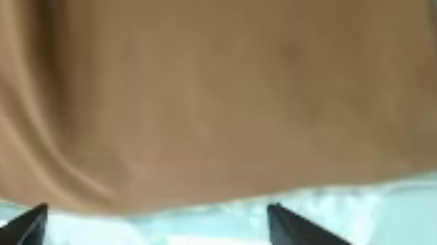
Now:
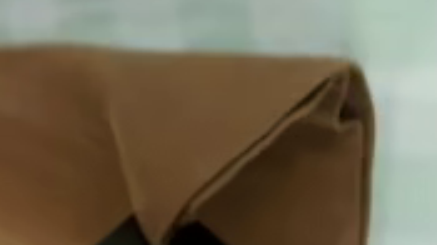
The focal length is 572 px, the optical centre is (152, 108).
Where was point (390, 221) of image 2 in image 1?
out of view
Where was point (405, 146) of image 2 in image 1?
out of view
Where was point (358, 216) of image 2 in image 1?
out of view
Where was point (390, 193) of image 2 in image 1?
out of view
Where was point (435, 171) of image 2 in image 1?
out of view
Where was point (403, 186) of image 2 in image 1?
out of view
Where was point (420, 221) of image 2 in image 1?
out of view
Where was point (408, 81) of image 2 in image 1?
out of view
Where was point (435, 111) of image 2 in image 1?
out of view
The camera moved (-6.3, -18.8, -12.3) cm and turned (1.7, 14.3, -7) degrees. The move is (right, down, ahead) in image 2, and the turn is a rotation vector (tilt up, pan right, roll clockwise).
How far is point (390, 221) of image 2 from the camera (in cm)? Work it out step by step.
Match in image 1: out of view, so can't triangulate
Depth: about 25.6 cm
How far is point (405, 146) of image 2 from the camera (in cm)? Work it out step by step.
Match in image 1: out of view, so can't triangulate
Depth: about 24.5 cm
